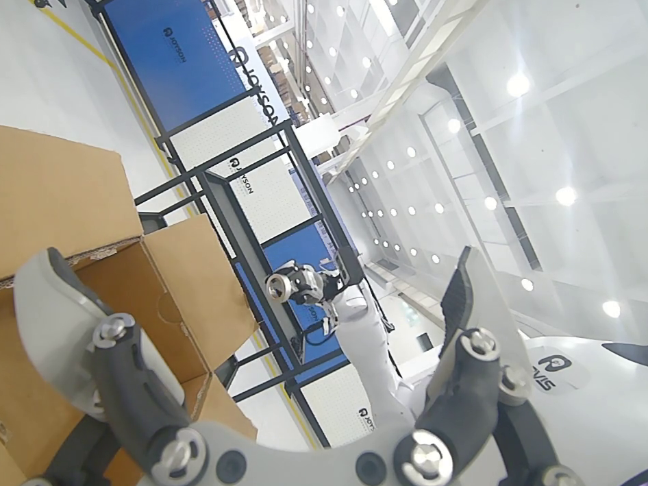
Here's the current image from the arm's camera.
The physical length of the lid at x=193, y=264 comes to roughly 225 mm.
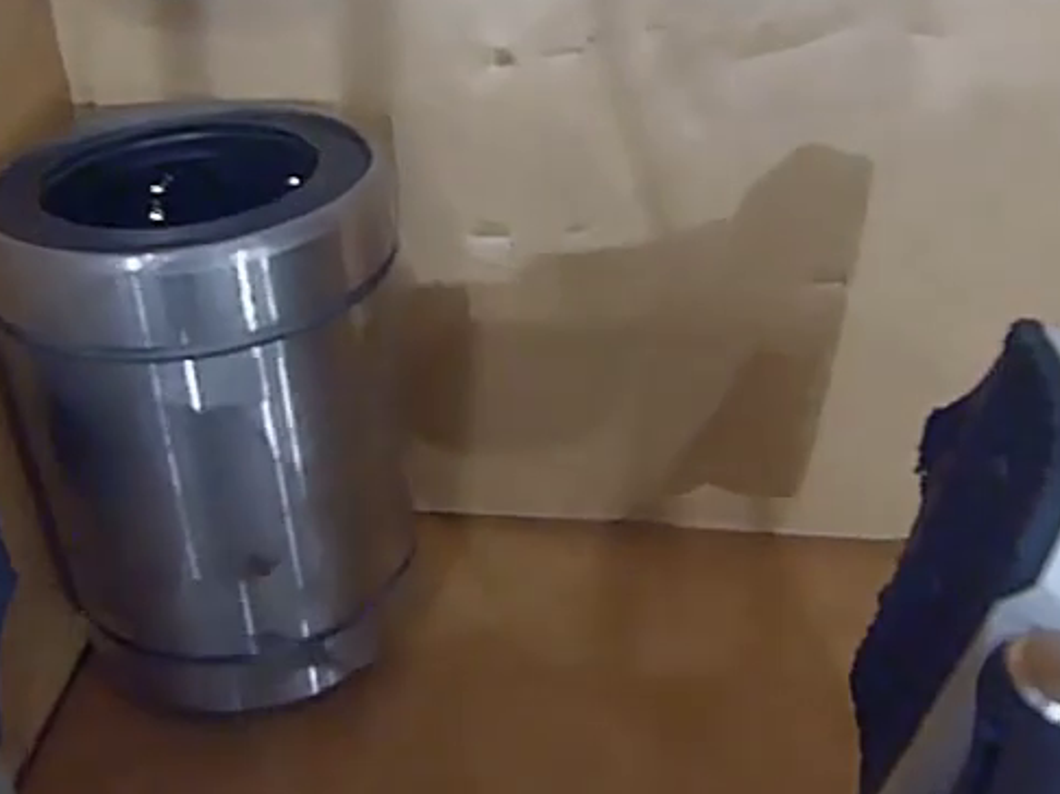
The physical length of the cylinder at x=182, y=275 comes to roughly 81 mm.
